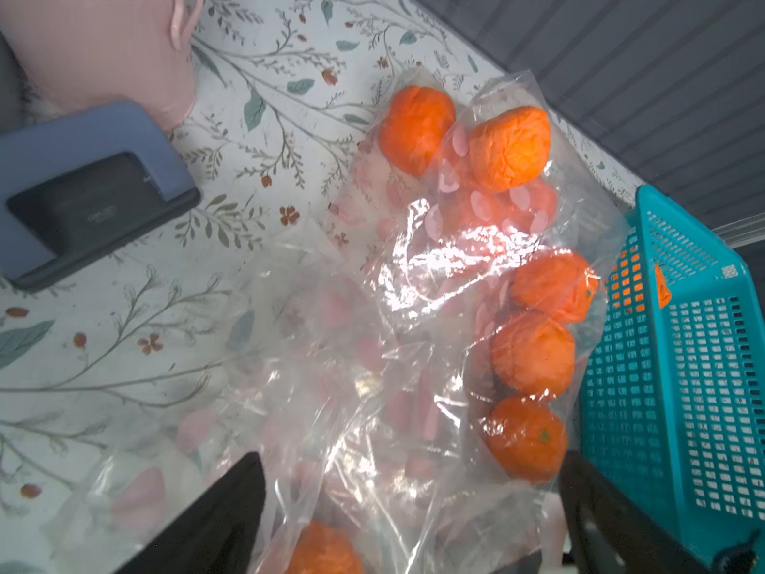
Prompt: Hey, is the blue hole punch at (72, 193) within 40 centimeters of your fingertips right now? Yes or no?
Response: Yes

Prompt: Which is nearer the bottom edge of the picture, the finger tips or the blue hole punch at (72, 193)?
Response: The finger tips

